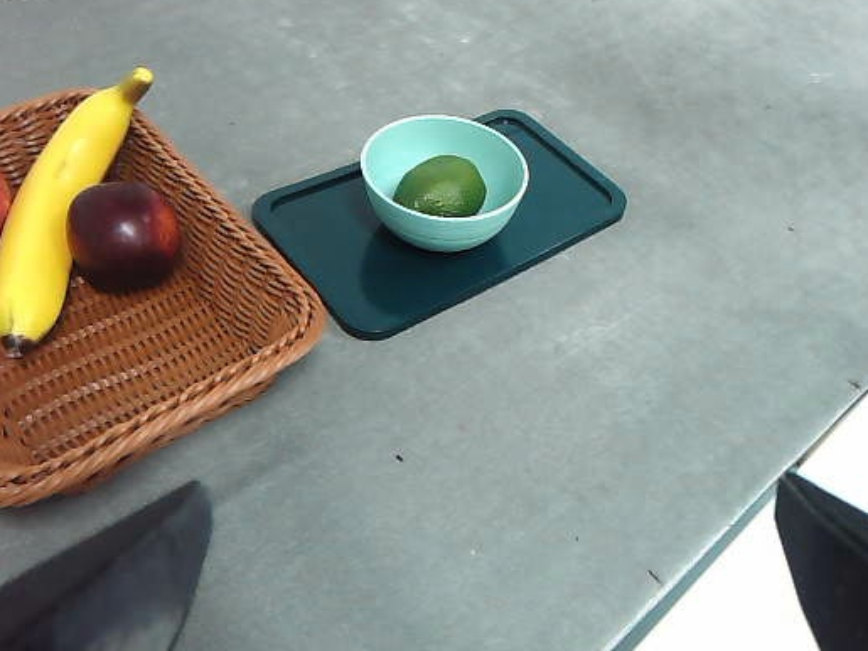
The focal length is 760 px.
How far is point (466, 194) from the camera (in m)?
0.56
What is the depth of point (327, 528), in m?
0.42
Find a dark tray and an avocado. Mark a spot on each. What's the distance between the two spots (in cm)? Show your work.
Dark tray: at (557, 199), depth ~ 62.4 cm
Avocado: at (442, 186), depth ~ 55.7 cm
Gap across the image ~ 8.9 cm
Depth gap = 62.4 - 55.7 = 6.7 cm
Total distance = sqrt(gap across the image**2 + depth gap**2) = sqrt(8.9**2 + 6.7**2) = 11.1 cm
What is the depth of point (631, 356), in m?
0.53
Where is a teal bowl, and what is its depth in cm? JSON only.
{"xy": [386, 196], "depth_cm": 56.6}
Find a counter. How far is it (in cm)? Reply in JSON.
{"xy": [654, 398], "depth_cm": 50.4}
